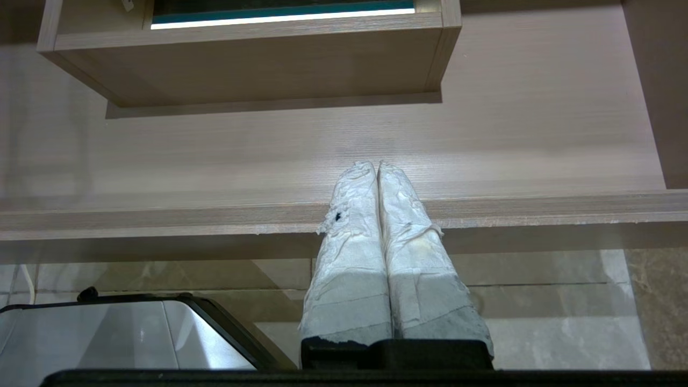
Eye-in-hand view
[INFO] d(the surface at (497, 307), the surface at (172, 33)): 62 centimeters.
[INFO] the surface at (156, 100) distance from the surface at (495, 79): 43 centimeters.
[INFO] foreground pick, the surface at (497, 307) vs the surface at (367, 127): The surface at (367, 127).
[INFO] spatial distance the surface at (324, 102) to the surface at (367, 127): 6 centimeters.
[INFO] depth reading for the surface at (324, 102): 44 centimeters.
